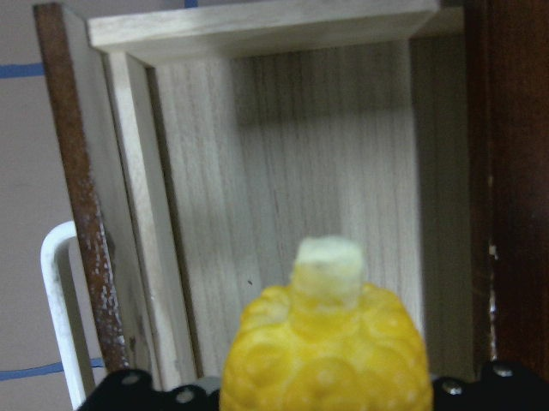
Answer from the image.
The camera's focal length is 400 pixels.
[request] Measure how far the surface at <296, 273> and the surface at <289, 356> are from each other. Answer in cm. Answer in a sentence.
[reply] That's roughly 2.5 cm.
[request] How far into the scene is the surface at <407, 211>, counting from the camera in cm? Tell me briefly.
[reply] 24.7 cm or so.
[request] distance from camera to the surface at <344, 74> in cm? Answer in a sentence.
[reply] The depth is 22.8 cm.
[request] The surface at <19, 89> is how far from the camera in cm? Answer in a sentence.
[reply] It's about 31.4 cm away.
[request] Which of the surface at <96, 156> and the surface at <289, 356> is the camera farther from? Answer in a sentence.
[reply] It's the surface at <96, 156>.
